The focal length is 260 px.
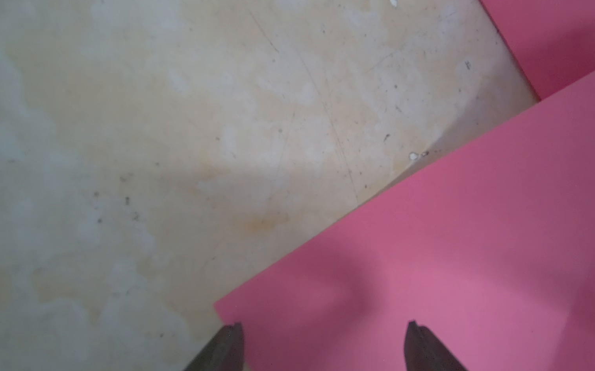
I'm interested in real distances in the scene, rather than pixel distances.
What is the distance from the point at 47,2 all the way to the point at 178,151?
0.180 ft

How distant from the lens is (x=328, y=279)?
10.2 cm

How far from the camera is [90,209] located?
8.6cm

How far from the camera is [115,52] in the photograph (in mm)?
87

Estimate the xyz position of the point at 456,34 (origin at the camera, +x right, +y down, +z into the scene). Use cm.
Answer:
(7.3, -6.5, 11.5)

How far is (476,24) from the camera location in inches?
4.63

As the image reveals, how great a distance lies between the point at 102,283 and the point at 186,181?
38 mm

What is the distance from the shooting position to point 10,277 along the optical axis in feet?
0.269

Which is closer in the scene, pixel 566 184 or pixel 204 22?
pixel 204 22

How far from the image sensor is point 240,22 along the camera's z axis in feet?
0.313

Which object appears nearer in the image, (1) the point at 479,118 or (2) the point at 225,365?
(2) the point at 225,365

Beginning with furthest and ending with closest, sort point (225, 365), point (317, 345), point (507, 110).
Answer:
point (507, 110) > point (317, 345) > point (225, 365)

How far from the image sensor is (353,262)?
0.104 meters

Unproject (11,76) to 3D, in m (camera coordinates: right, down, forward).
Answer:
(-0.083, -0.030, 0.082)

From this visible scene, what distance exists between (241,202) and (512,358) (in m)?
0.138

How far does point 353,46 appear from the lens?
105mm

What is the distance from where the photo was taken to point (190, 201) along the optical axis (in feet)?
0.303

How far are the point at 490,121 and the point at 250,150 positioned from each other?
11.3 centimetres

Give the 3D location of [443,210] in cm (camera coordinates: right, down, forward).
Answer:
(6.4, 1.0, 11.2)

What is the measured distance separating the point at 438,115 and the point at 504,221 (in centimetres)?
5.5

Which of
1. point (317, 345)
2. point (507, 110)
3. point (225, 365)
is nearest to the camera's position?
point (225, 365)

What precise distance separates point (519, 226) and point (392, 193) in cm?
6.5
